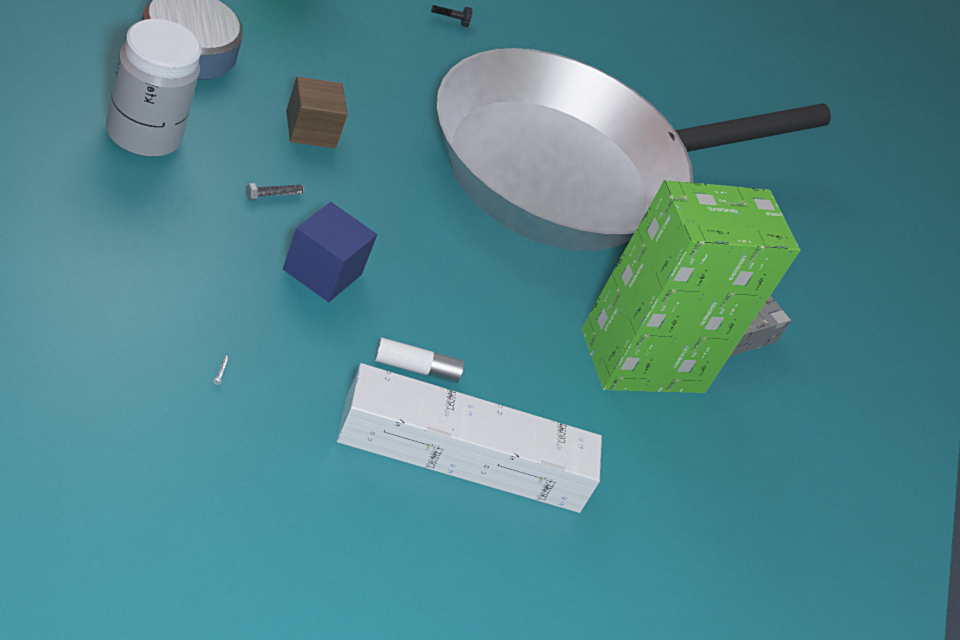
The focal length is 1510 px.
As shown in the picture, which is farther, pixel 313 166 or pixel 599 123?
pixel 599 123

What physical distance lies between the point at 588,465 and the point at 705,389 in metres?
0.187

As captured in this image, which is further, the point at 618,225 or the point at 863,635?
the point at 618,225

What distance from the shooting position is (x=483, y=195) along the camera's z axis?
126.3 centimetres

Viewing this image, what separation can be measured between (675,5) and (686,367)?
579 millimetres

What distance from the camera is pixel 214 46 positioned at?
1.264 m

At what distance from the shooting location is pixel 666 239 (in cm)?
110.6

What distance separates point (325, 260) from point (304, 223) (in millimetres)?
33

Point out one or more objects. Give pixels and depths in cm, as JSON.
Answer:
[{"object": "bolt", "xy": [455, 14], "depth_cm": 145.6}, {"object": "pan", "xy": [573, 145], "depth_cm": 138.8}]

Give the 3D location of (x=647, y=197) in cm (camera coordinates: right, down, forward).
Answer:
(15.2, -11.1, 136.9)

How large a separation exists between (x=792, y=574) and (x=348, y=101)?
55.8cm

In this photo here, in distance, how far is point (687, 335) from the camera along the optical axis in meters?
1.158

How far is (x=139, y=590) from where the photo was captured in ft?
3.063

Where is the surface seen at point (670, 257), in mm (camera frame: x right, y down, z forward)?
(139, -46, 1100)

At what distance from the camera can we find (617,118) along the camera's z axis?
1411 mm

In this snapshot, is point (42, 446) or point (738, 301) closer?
point (42, 446)

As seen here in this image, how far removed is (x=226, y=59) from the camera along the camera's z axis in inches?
50.35

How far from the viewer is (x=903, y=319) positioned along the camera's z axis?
137.9cm
